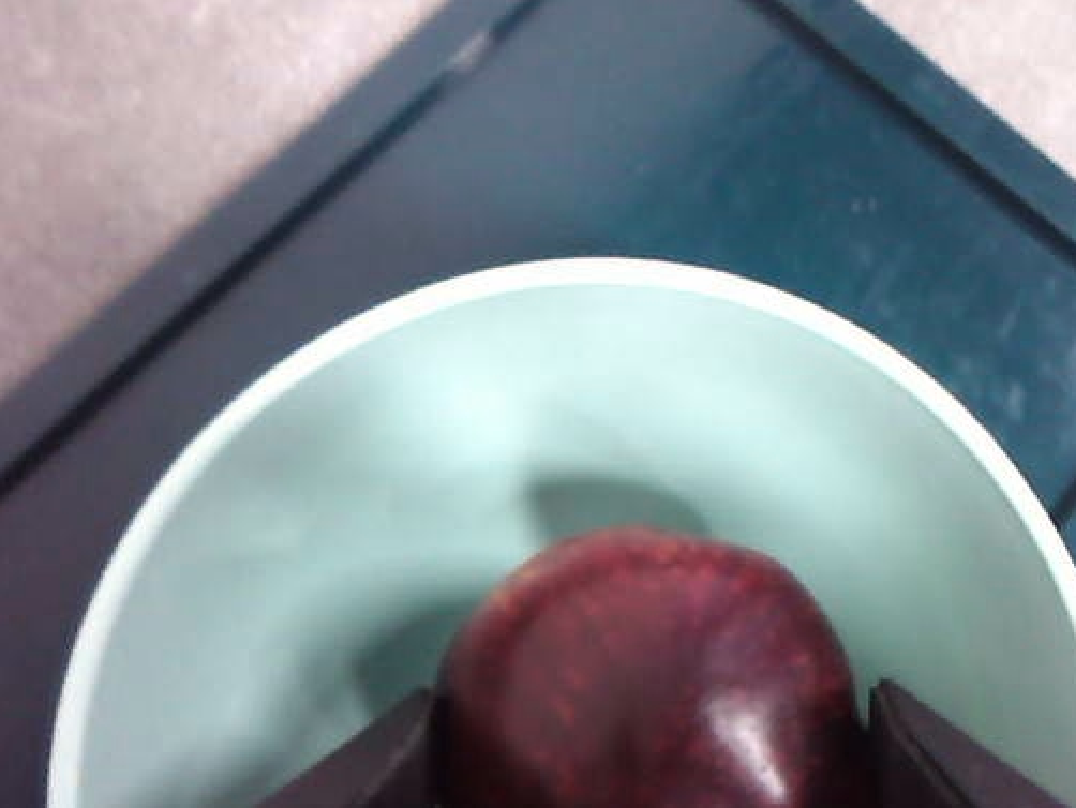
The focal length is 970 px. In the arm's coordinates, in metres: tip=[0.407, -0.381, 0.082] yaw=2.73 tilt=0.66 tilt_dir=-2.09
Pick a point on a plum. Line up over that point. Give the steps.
Plum: at (654, 789)
Going straight down, the gripper lands at: (667, 713)
Offset right in the picture ≈ -0.004 m
Offset up in the picture ≈ -0.009 m
Picture right, in the arm's axes = (cos(yaw), sin(yaw)) = (cos(2.73), sin(2.73)) = (-0.916, 0.400)
Picture up, in the arm's axes = (-sin(yaw), cos(yaw)) = (-0.400, -0.916)
Move = offset right × picture right + offset up × picture up = -0.004 × (-0.916, 0.400) + (-0.009) × (-0.400, -0.916) = (0.007, 0.007) m
Target = tip + move = (0.407, -0.381) + (0.007, 0.007) = (0.414, -0.374) m
Distance to move = √(0.007² + 0.007²) = 0.010 m
Already lined up (within 0.02 m)? 0.010 < 0.02, so yes
